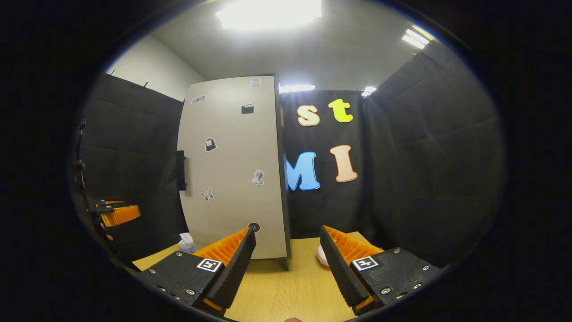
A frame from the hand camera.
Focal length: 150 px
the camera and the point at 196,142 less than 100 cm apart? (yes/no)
Yes

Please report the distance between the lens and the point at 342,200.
The camera is 93.3 cm from the point at 342,200.

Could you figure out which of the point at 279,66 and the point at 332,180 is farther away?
Farther: the point at 279,66

